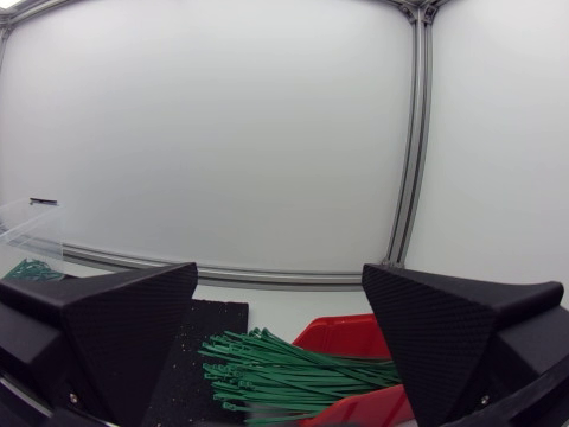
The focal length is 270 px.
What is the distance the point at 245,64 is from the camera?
0.53m

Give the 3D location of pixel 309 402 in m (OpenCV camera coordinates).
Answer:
(0.030, 0.224, 0.261)

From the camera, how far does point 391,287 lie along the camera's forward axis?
82 mm

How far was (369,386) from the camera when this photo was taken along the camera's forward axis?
31.4 centimetres

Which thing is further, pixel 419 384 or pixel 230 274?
pixel 230 274

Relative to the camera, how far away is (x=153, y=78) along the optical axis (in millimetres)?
513

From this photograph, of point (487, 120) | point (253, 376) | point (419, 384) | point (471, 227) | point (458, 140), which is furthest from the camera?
point (458, 140)

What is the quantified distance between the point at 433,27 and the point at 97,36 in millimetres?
857

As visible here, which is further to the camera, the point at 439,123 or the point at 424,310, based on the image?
the point at 439,123

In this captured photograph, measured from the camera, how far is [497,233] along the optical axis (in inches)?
13.46

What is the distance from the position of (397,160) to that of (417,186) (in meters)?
0.08

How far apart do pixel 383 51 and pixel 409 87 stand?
4.35 inches

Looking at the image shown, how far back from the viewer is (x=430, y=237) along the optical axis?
0.54 metres

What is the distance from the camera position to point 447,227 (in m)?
0.48

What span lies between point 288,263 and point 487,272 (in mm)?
460

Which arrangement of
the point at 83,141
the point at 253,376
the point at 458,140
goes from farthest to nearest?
the point at 83,141 → the point at 458,140 → the point at 253,376

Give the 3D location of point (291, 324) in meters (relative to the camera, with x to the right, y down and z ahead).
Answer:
(0.013, 0.226, 0.516)

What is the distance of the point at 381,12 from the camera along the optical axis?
19.75 inches

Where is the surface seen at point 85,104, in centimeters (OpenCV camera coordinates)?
(-50.6, -26.9, 50.7)

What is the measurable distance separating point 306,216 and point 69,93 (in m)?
0.71

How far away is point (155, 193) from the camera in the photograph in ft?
1.95

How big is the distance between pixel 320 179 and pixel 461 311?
1.906ft
